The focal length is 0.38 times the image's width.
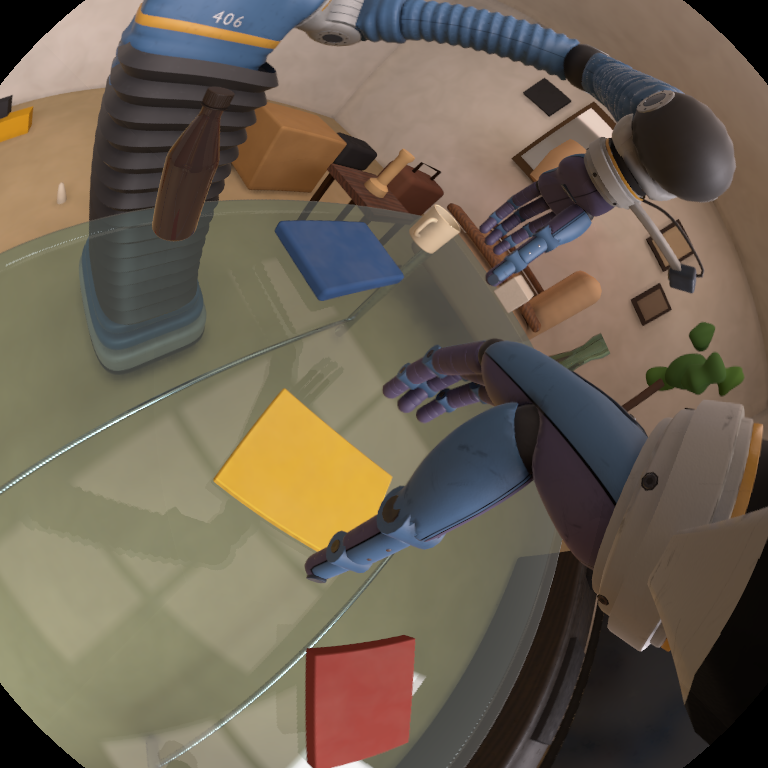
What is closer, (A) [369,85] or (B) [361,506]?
(B) [361,506]

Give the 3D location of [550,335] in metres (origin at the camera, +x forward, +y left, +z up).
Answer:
(2.862, -1.844, 0.537)

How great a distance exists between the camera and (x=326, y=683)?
15.8 cm

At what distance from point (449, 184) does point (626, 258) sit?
210.3 centimetres

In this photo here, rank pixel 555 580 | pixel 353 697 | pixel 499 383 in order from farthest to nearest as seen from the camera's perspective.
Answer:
pixel 555 580
pixel 353 697
pixel 499 383

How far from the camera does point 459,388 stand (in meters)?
0.208

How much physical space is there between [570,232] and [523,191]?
0.338 ft

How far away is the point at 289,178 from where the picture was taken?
1.515 metres

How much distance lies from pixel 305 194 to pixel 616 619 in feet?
7.568

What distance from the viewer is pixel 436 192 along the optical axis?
2337 mm

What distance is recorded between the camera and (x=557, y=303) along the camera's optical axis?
1.323 metres

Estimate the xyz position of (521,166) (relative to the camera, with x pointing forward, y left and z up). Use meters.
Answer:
(2.210, -1.419, 2.245)

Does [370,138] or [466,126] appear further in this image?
[370,138]

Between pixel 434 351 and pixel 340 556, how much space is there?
0.423 feet

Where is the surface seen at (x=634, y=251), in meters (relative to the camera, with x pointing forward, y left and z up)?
(1.955, -2.498, 1.321)

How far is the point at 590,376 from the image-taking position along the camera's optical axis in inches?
107.71

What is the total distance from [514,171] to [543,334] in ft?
6.033

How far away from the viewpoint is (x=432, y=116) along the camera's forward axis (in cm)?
243.6

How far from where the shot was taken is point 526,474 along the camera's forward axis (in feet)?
0.256

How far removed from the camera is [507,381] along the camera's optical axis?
9.8cm

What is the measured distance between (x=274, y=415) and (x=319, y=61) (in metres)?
4.320

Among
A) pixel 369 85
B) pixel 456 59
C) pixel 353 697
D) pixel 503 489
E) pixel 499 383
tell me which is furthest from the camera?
pixel 369 85

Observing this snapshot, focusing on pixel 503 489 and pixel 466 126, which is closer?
pixel 503 489
